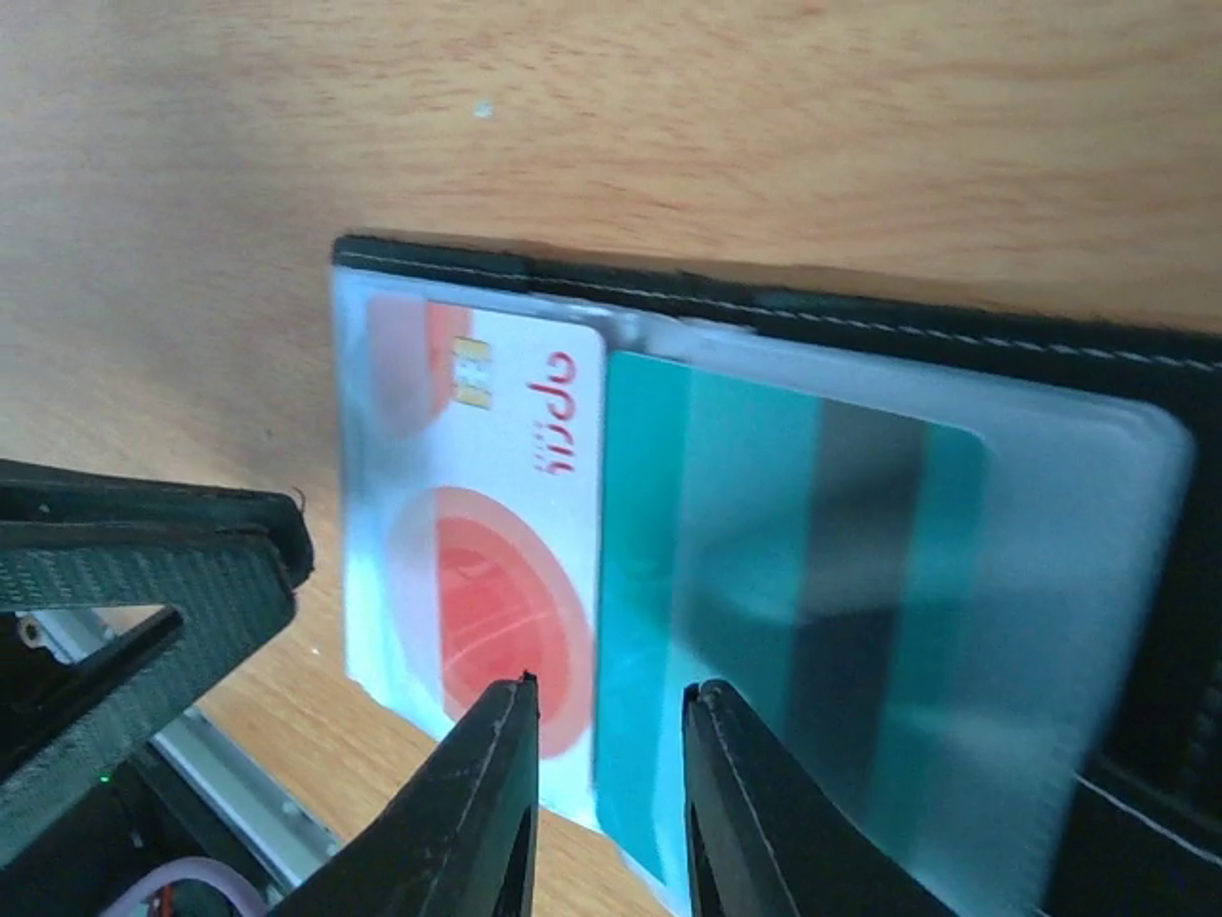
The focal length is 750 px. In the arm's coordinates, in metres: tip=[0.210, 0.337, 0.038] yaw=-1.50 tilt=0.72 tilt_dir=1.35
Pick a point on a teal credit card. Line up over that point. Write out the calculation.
Teal credit card: pixel (791, 533)
Spot straight below the gripper: (684, 667)
Error right in the image ≈ 0.016 m
Error up in the image ≈ 0.025 m
Image right, in the arm's axes = (cos(yaw), sin(yaw)) = (cos(-1.50), sin(-1.50)) = (0.071, -0.997)
Image up, in the arm's axes = (-sin(yaw), cos(yaw)) = (0.997, 0.071)
Move = error right × image right + error up × image up = 0.016 × (0.071, -0.997) + 0.025 × (0.997, 0.071) = (0.026, -0.014) m
New position = tip + move = (0.210, 0.337) + (0.026, -0.014) = (0.236, 0.323) m
Length of the move = √(0.026² + (-0.014)²) = 0.030 m
Lined up before moving (within 0.02 m)? 0.030 ≥ 0.02, so no
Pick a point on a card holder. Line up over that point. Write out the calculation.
Card holder: pixel (1159, 744)
Spot straight below the gripper: (684, 667)
Error right in the image ≈ 0.054 m
Error up in the image ≈ 0.012 m, ignoring height (the point only appears below the landing spot because of the viewpoint)
Image right, in the arm's axes = (cos(yaw), sin(yaw)) = (cos(-1.50), sin(-1.50)) = (0.071, -0.997)
Image up, in the arm's axes = (-sin(yaw), cos(yaw)) = (0.997, 0.071)
Move = error right × image right + error up × image up = 0.054 × (0.071, -0.997) + 0.012 × (0.997, 0.071) = (0.016, -0.053) m
New position = tip + move = (0.210, 0.337) + (0.016, -0.053) = (0.226, 0.284) m
Length of the move = √(0.016² + (-0.053)²) = 0.055 m
Lined up before moving (within 0.02 m)? 0.055 ≥ 0.02, so no
